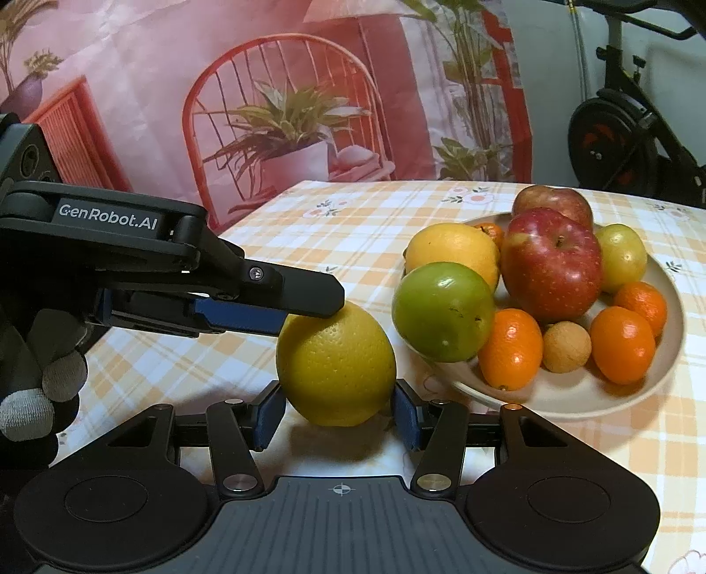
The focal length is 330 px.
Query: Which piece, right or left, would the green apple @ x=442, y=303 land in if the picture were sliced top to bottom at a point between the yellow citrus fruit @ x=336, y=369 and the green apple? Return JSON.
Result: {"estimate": "right"}
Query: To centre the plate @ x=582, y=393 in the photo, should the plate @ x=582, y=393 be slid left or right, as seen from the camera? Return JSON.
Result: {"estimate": "left"}
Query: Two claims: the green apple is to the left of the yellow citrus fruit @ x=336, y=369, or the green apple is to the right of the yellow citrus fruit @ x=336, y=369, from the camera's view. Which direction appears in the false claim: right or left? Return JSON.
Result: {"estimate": "left"}
